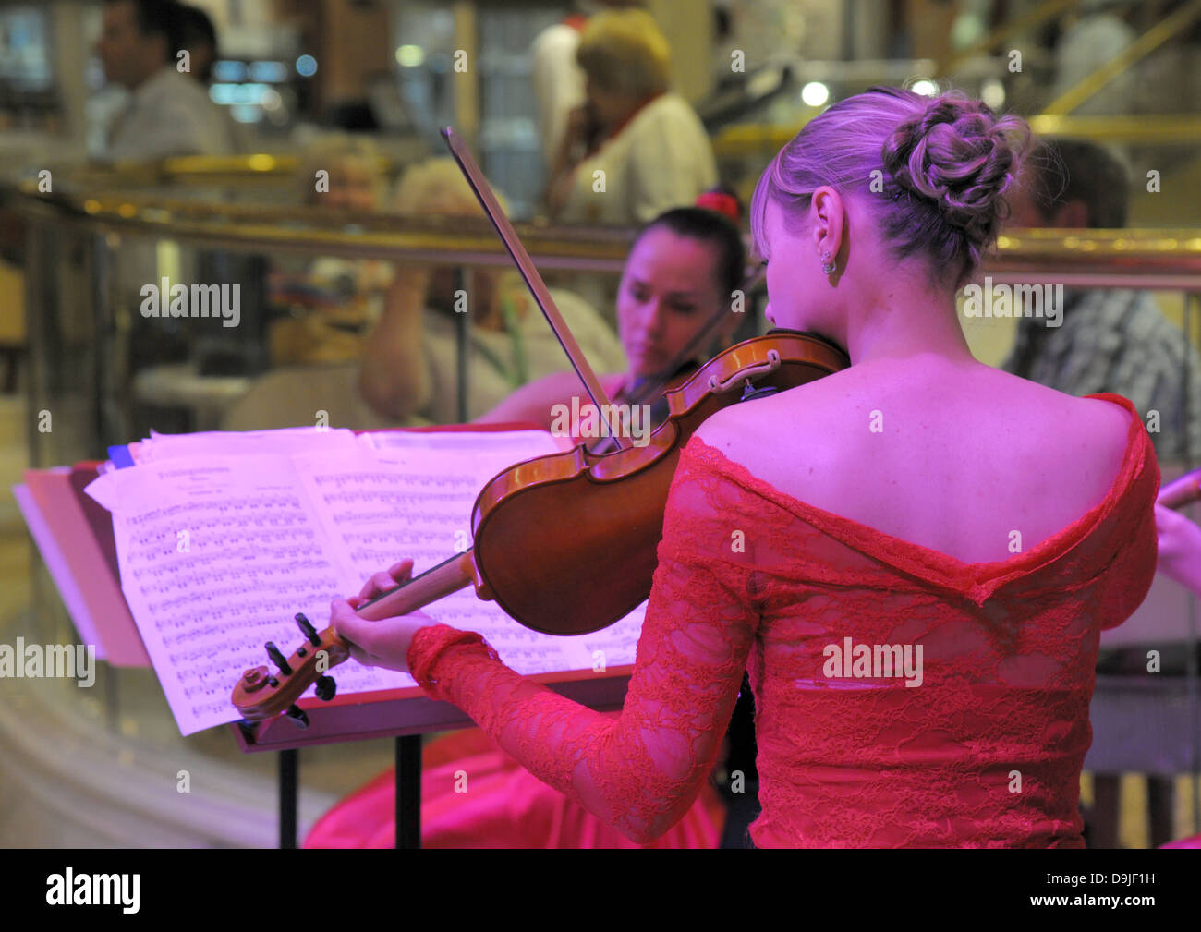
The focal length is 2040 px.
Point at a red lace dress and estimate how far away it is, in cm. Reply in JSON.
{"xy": [823, 707], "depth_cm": 154.7}
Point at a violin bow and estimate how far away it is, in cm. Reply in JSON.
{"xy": [536, 284], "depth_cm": 172.9}
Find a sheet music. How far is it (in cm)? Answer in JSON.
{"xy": [309, 556], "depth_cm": 190.2}
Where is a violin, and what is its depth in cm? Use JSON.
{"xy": [564, 495], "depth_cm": 167.3}
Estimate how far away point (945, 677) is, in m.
1.537
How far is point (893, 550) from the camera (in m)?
1.515
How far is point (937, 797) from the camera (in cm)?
154.1
